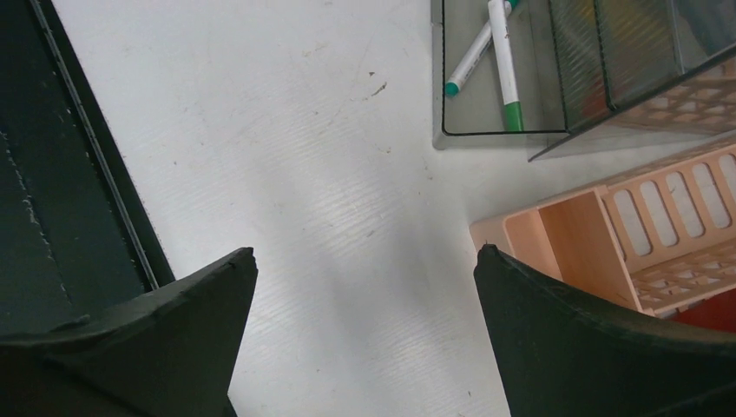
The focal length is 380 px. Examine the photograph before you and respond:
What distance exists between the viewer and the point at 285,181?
0.33m

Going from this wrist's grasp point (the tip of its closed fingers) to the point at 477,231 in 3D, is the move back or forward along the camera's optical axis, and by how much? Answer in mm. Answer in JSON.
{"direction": "forward", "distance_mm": 144}

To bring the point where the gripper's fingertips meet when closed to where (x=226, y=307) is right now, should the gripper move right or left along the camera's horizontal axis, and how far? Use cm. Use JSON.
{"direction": "left", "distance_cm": 4.4}

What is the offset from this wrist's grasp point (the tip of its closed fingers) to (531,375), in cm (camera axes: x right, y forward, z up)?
(4.5, -4.9, -2.6)

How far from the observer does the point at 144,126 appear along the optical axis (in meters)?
0.33

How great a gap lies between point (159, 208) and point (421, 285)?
0.778 feet

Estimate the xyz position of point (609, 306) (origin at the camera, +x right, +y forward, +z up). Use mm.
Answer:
(57, 88, -22)

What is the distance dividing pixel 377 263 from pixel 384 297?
29 mm

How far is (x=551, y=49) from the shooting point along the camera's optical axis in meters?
0.33

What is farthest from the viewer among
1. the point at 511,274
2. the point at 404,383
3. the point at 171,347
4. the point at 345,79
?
the point at 345,79

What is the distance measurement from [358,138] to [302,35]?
0.357 ft

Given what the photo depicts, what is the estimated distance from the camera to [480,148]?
0.33 m

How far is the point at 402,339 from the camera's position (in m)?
0.31

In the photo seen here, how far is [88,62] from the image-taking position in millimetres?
339

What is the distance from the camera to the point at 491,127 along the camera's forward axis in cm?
32.3

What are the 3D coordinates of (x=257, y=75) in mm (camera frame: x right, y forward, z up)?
(-100, 335, 122)

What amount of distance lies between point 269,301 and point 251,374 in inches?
2.48

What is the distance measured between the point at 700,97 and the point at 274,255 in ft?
0.98

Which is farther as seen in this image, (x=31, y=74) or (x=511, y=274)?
(x=31, y=74)

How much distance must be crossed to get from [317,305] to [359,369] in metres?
0.06

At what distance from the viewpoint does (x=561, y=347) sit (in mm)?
84

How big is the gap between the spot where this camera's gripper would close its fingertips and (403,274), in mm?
174

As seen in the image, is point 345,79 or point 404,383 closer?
point 404,383

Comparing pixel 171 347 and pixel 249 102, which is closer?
pixel 171 347

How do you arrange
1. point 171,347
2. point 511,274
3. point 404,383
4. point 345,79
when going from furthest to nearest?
point 345,79 → point 404,383 → point 511,274 → point 171,347

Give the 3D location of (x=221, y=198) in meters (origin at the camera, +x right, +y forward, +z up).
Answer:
(-0.128, 0.326, 0.012)

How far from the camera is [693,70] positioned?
15.9 cm
